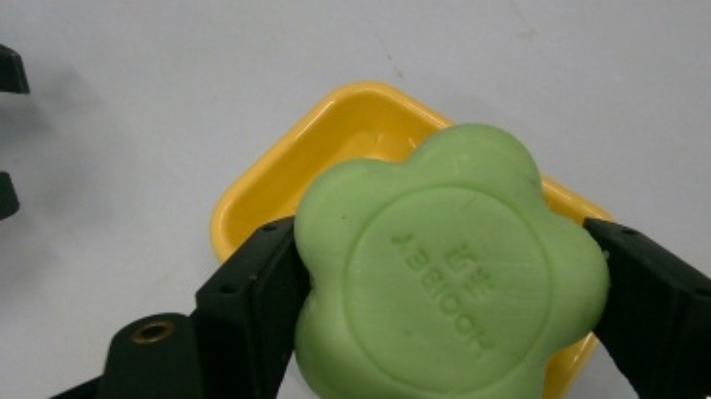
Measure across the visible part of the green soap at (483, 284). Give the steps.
Physical span: about 5.5 cm
Edges: (314, 284), (608, 284)
Apparent span = 608 - 314 = 294 px
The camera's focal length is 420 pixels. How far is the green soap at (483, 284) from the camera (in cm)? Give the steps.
Depth = focal length * physical span / apparent span = 420 * 5.5 / 294 = 7.9 cm
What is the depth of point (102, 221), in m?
0.193
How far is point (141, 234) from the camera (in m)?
0.188
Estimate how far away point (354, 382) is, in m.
0.073
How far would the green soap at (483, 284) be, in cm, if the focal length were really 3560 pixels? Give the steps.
Depth = focal length * physical span / apparent span = 3560 * 5.5 / 294 = 66.6 cm
